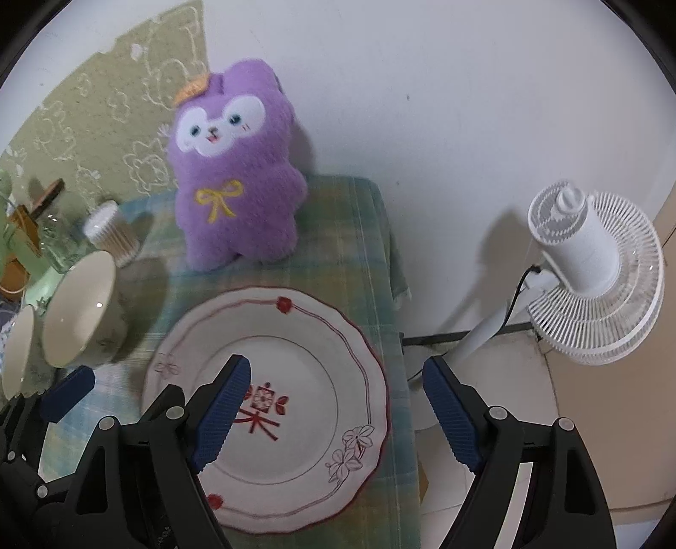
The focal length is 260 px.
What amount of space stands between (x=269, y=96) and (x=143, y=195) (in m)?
0.280

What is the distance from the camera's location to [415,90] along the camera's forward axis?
0.246 m

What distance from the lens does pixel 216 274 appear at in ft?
0.796

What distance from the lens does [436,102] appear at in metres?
0.257

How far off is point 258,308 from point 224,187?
10.6 cm

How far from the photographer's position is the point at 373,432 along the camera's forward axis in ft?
0.436

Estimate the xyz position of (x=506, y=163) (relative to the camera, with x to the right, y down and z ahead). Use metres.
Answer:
(0.260, -0.177, 0.320)

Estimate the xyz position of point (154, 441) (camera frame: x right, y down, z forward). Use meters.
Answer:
(-0.054, 0.048, 0.051)

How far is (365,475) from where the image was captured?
4.55 inches

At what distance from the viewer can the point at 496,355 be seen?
88.1cm

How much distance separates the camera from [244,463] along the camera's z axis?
5.57 inches

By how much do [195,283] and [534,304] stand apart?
0.474m

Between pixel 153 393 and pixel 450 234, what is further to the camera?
pixel 450 234

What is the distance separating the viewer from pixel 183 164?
193 millimetres

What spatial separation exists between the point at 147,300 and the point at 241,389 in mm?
206

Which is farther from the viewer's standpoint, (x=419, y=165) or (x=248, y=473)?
(x=419, y=165)

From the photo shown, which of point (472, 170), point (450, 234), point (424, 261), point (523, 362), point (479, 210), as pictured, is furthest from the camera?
point (523, 362)

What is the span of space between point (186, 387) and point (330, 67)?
0.338 meters

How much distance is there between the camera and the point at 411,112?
0.271m

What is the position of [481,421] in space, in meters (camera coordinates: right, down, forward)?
(0.046, 0.046, 0.065)

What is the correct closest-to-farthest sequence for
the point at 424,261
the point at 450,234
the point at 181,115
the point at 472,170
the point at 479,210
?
1. the point at 181,115
2. the point at 472,170
3. the point at 479,210
4. the point at 450,234
5. the point at 424,261

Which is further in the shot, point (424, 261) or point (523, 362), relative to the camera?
point (523, 362)

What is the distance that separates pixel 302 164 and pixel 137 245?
24.7cm
